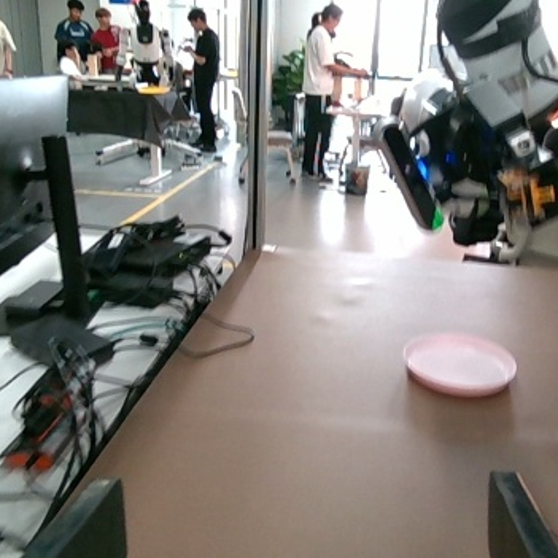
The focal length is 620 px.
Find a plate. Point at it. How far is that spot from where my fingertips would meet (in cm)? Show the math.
Where the fingertips would meet: at (309, 486), depth ≈ 16.4 cm
Plate: at (455, 364), depth ≈ 102.4 cm
Ahead = object depth - fingertip depth = 102.4 - 16.4 = 86.0 cm
Right of the fingertips ≈ 18.8 cm
Down from the fingertips ≈ 12.3 cm
Distance = √(ahead² + right² + down²) = √(86.0² + 18.8² + 12.3²) = 88.9 cm
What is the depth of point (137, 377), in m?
0.923
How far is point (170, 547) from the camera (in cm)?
61.9
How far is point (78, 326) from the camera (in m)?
1.028
